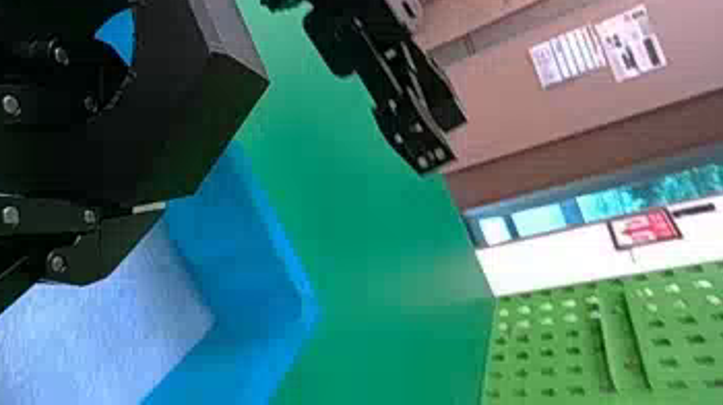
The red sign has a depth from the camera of 128.9cm.
